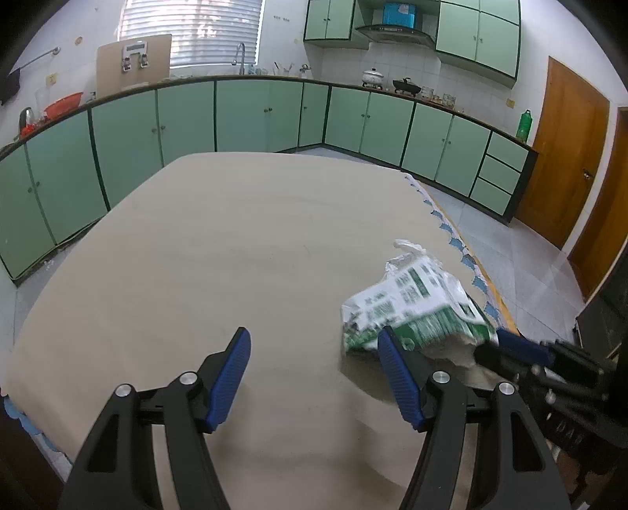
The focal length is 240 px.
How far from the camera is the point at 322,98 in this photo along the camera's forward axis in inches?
79.40

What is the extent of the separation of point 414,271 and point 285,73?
2.791 m

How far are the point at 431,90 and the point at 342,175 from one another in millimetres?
2079

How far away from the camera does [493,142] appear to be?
1.363m

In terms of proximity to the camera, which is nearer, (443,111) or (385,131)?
(443,111)

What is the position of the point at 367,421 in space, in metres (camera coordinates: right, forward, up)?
(0.032, 0.123, -0.094)

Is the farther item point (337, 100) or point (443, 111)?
point (337, 100)

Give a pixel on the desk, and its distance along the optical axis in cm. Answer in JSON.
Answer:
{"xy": [236, 235], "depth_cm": 24.5}

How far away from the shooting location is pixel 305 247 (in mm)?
242

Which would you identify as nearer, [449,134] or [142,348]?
[142,348]

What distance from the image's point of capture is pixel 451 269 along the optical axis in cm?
23.8

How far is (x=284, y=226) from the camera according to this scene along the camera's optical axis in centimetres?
26.5

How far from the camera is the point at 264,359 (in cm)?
14.9

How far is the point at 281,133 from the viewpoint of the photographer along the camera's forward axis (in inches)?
74.42

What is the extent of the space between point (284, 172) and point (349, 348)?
341 mm

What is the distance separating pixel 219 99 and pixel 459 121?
1.877 m

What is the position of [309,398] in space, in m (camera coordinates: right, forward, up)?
(-0.003, 0.132, -0.081)

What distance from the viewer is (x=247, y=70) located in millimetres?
1654
